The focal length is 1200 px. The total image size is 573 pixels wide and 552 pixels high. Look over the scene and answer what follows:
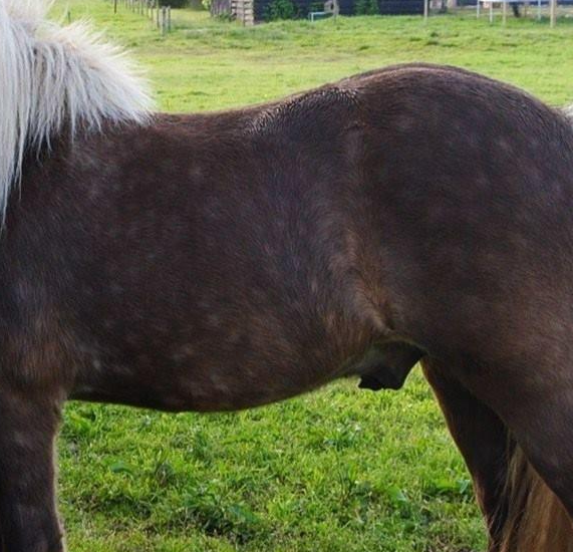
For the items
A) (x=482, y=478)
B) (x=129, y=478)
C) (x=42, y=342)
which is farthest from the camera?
(x=129, y=478)

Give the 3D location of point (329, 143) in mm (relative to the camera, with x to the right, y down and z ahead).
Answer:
(122, -379, 3473)

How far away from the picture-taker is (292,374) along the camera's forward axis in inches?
138

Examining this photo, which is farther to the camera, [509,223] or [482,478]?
[482,478]

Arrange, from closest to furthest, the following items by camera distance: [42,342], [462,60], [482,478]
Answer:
[42,342] < [482,478] < [462,60]

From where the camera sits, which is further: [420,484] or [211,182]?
[420,484]

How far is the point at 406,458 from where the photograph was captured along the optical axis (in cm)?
583

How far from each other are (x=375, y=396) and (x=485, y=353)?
11.3ft

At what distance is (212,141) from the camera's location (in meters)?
3.53

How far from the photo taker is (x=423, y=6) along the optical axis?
4804cm

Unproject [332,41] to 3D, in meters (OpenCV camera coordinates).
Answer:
(1.25, -6.42, 33.55)

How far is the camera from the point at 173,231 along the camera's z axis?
3424 millimetres

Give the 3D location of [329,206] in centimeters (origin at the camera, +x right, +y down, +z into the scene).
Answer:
(12, -20, 342)

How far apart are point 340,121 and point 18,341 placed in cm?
111

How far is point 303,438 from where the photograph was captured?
6025mm

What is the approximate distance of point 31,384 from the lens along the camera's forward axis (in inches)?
132

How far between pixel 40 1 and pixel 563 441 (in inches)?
79.7

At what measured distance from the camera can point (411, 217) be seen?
11.2 feet

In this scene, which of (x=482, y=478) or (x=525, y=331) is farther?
(x=482, y=478)

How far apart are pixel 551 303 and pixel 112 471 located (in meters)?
2.74

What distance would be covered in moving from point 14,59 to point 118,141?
0.38 metres

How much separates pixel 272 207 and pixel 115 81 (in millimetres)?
641

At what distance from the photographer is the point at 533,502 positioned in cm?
372
